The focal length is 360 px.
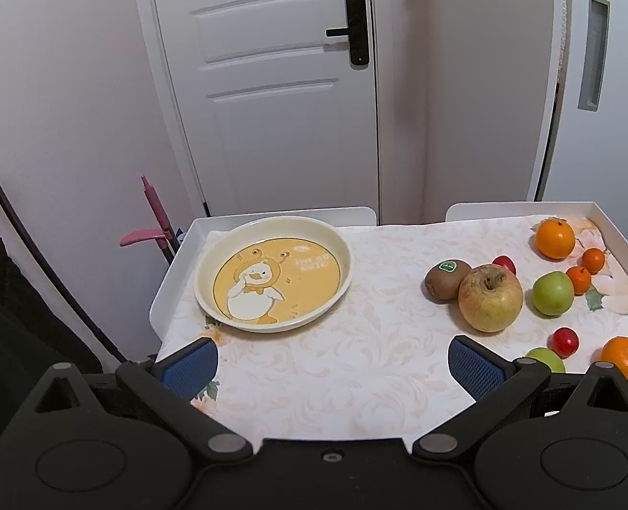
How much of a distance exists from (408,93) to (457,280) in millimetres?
1024

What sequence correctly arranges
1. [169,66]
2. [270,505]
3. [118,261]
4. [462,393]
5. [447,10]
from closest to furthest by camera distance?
[270,505] < [462,393] < [447,10] < [118,261] < [169,66]

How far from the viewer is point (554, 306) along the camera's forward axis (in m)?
0.334

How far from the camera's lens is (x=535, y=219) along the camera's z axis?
1.559 ft

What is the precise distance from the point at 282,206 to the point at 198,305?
113.6 cm

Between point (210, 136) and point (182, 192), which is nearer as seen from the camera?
point (210, 136)

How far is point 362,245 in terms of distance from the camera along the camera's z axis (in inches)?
19.23

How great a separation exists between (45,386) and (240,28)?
4.223 feet

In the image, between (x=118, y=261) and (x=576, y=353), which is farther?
(x=118, y=261)

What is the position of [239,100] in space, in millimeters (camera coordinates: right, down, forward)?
(-282, -572, 1227)

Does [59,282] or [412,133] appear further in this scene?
[412,133]

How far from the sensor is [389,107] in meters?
1.218

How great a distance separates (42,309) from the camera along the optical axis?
525 mm

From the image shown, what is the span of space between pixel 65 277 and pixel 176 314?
1.831 feet

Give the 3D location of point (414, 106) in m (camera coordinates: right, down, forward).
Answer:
(0.365, -0.548, 1.207)

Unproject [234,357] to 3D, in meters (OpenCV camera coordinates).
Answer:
(-0.086, 0.110, 0.371)

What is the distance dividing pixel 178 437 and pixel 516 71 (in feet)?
2.258

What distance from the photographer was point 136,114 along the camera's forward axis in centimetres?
106.3

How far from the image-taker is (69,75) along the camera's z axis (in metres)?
0.702

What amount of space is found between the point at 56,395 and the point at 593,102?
0.689m

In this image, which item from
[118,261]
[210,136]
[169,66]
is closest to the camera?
[118,261]

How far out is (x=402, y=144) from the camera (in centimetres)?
131.0

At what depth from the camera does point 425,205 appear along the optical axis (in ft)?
4.778
